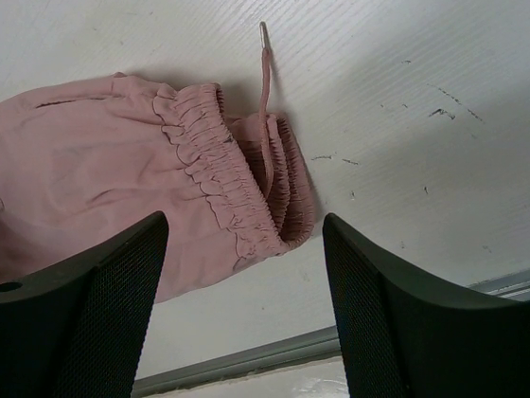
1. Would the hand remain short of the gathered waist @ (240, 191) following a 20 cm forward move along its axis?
no
